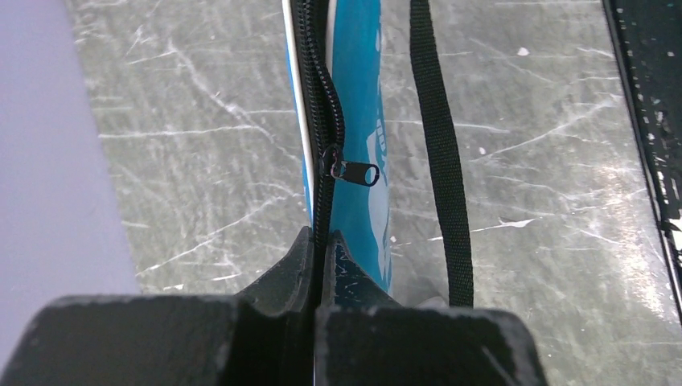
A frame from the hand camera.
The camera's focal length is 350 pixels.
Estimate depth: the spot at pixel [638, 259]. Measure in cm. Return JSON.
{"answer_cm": 34}
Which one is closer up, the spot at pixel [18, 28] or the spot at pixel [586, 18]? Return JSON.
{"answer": "spot at pixel [586, 18]"}
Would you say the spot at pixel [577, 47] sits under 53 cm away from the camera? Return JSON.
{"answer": true}
